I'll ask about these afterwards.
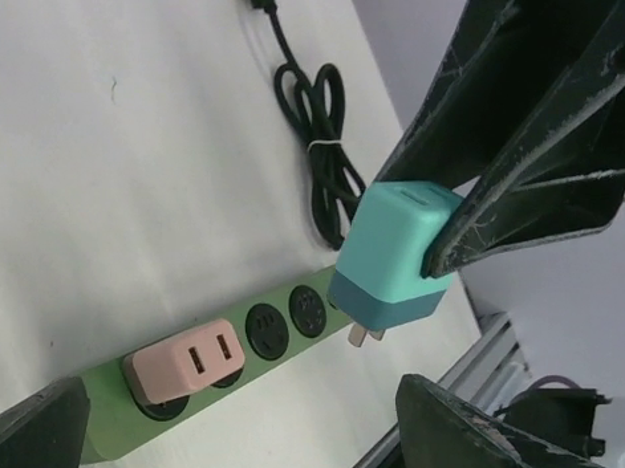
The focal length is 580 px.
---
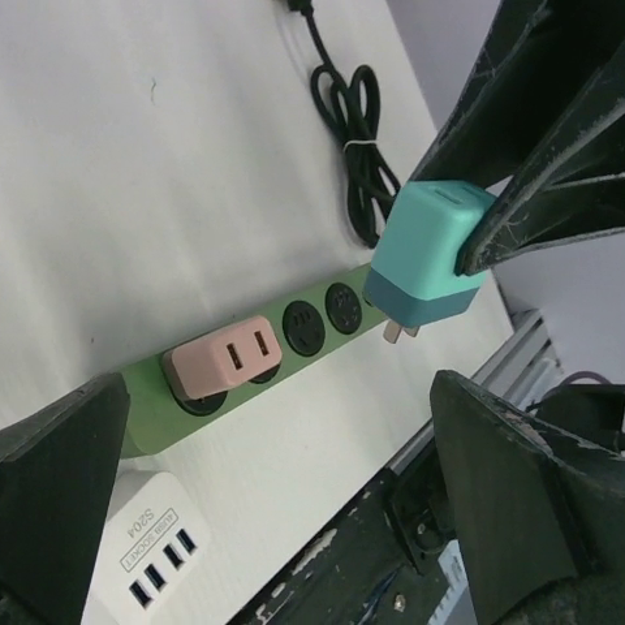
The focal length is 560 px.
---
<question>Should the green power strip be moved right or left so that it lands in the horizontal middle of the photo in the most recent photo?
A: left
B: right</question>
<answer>B</answer>
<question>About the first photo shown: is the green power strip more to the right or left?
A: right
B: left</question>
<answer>B</answer>
